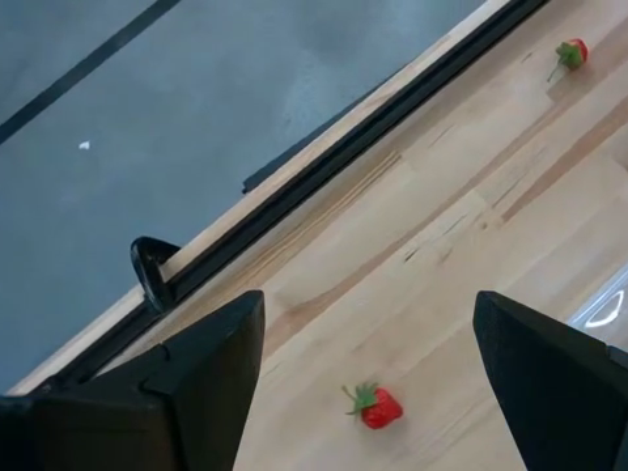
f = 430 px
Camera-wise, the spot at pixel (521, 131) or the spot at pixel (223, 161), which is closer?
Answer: The spot at pixel (521, 131)
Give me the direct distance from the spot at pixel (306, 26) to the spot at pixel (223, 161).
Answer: About 21.8 inches
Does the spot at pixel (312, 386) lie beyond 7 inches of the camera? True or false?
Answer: True
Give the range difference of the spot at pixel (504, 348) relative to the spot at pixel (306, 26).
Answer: About -54.3 inches
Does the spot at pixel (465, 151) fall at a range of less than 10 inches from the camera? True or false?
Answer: False
